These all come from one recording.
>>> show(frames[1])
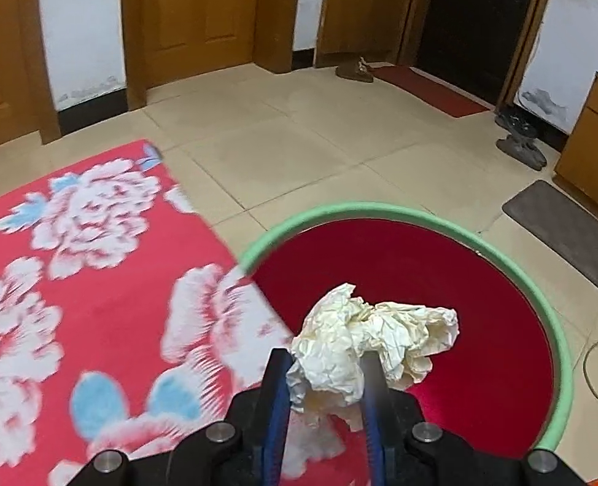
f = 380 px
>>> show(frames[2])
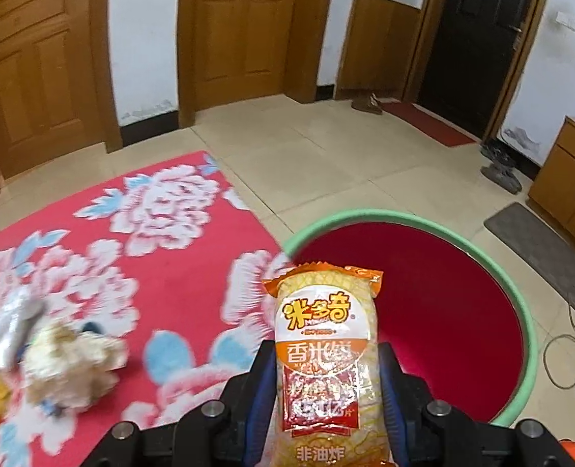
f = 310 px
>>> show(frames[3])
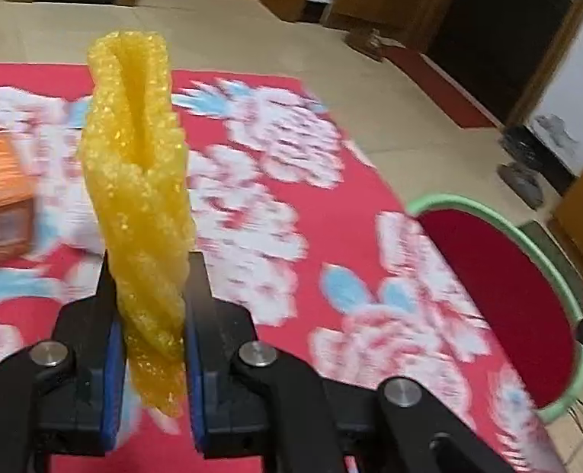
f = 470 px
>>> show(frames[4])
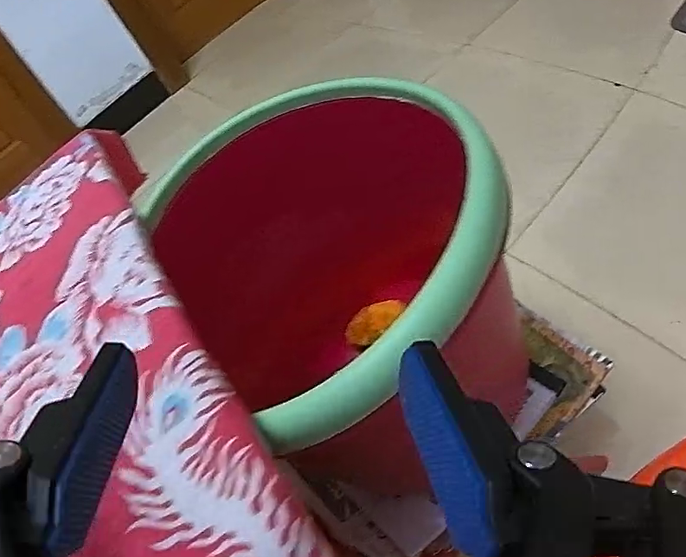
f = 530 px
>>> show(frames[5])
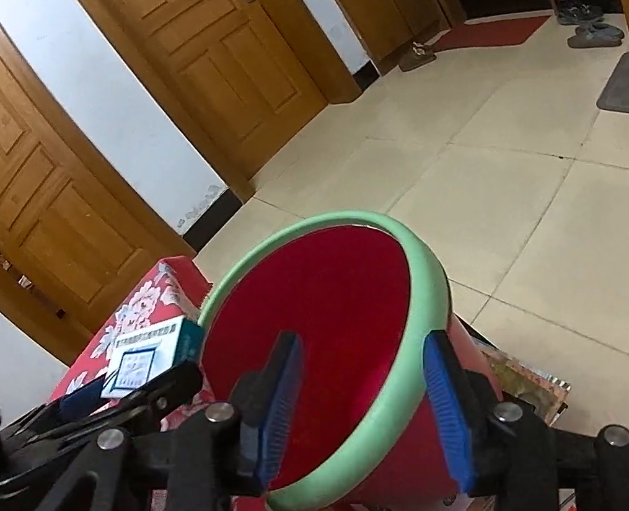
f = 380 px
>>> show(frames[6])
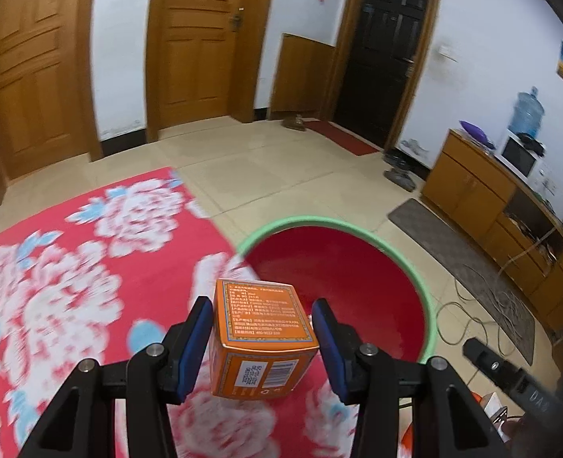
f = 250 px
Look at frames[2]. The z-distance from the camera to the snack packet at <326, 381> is 0.1 m.
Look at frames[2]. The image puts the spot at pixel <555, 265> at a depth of 1.0 m.
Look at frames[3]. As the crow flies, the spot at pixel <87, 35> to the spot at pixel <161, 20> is 0.4 m.
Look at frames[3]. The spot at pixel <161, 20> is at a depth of 1.7 m.
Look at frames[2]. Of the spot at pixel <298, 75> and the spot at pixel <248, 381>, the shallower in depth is the spot at pixel <248, 381>.
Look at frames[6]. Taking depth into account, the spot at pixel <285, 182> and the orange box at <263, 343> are 1.4 m apart.
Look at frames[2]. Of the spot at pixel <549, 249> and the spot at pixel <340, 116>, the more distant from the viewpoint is the spot at pixel <340, 116>.
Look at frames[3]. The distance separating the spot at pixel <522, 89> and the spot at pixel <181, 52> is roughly 1.9 m.
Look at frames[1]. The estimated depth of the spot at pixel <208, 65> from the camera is 2.0 m.
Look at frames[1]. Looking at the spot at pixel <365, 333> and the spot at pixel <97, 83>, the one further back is the spot at pixel <97, 83>.
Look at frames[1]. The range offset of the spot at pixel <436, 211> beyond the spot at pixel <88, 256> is 1.0 m.
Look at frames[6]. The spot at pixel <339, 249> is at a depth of 0.3 m.
